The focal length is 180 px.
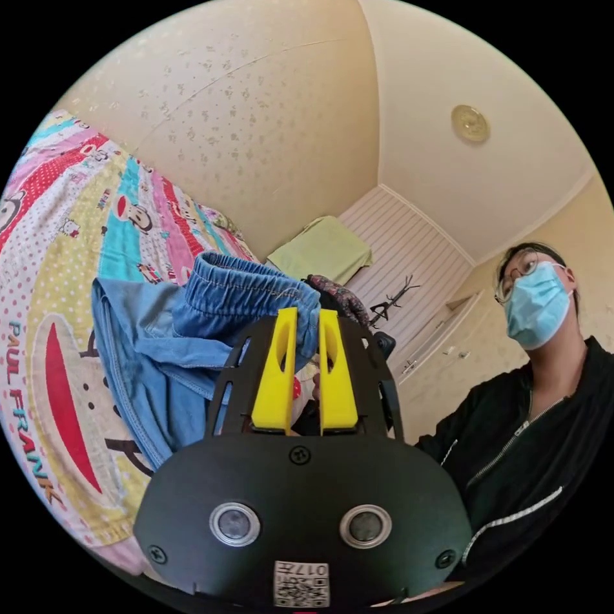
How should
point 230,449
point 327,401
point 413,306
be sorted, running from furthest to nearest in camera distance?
point 413,306 > point 327,401 > point 230,449

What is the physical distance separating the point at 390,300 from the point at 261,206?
242.8 centimetres

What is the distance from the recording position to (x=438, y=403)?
105.8 centimetres

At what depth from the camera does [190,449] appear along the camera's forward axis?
42mm

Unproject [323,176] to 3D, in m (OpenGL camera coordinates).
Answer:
(0.243, 1.999, -2.384)

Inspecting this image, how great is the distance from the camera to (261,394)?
0.226ft

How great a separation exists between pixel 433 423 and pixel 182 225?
6.737 ft

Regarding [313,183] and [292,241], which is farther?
[292,241]

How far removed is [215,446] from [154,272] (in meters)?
0.560

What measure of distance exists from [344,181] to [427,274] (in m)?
2.243

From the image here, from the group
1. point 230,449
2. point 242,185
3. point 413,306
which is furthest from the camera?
point 413,306

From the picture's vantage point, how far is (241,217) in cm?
207.9

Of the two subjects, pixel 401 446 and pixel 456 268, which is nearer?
pixel 401 446

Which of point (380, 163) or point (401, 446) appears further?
point (380, 163)

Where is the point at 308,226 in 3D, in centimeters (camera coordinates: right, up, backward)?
(2.2, 145.1, -310.1)

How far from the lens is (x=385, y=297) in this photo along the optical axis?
10.160ft

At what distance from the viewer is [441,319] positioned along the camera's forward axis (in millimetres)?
2766

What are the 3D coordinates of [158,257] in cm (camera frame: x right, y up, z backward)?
(-49.2, 16.8, -47.4)

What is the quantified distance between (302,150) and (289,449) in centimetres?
267.0

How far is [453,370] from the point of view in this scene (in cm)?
122.0

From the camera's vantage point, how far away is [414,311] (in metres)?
2.917

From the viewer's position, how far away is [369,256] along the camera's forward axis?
3041mm

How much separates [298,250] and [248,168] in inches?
61.74
